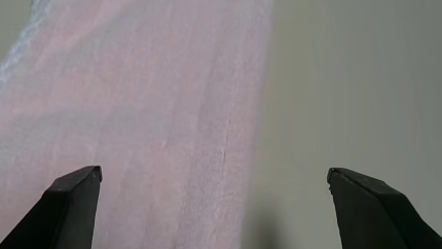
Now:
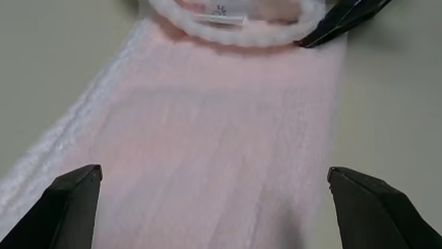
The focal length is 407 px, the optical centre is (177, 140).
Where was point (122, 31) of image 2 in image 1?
[20, 21]
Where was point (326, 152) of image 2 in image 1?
[254, 162]
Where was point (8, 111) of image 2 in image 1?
out of view
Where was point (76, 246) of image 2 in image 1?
on the gripper
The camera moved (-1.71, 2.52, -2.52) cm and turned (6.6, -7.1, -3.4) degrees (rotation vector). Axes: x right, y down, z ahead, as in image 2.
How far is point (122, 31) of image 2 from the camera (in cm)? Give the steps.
Same point in image 1: (20, 21)
Lens distortion: small
Without the rotation = (20, 21) rotated by (-6.6, 7.1, 3.4) degrees = (84, 67)
Parallax in x = 84 - 122 = -38 px
Pixels from centre = 84 - 177 = -93 px
Depth = (focal length * move right - pixels from centre * move ahead) / parallax = (407 * (-1.71) - (-93) * (-2.52)) / (-38) = (-695.97 - 234.36) / (-38) = -930.33 / (-38) = 24.5 cm
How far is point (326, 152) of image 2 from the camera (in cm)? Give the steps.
Same point in image 1: (254, 162)
Lens distortion: small
Without the rotation = (254, 162) rotated by (-6.6, 7.1, 3.4) degrees = (306, 217)
Parallax in y = 217 - 152 = 65 px
Pixels from centre = 217 - 140 = 77 px
Depth = (focal length * move down - pixels from centre * move ahead) / parallax = (407 * 2.52 - 77 * (-2.52)) / 65 = (1025.64 - (-194.04)) / 65 = 1219.68 / 65 = 18.8 cm
